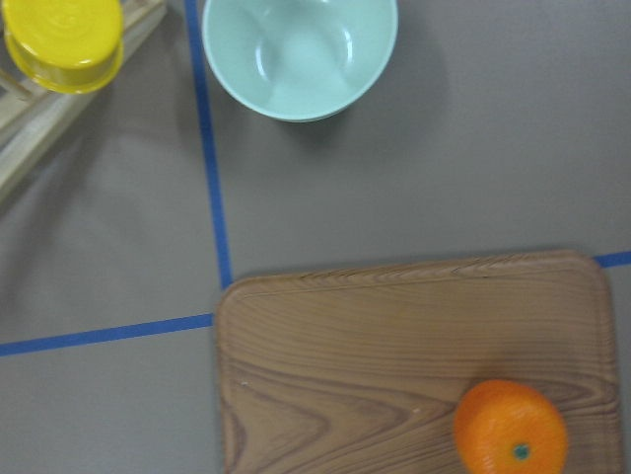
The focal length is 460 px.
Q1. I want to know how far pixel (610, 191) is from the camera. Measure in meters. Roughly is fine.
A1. ~0.35 meters.

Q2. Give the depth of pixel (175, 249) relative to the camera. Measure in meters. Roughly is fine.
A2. ~0.37 meters.

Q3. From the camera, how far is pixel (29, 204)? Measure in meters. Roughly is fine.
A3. ~0.37 meters.

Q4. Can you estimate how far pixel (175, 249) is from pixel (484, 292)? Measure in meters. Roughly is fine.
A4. ~0.24 meters.

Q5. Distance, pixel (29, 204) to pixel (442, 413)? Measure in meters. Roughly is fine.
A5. ~0.37 meters.

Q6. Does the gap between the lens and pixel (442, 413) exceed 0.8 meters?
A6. No.

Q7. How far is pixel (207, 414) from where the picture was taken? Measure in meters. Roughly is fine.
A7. ~0.36 meters.

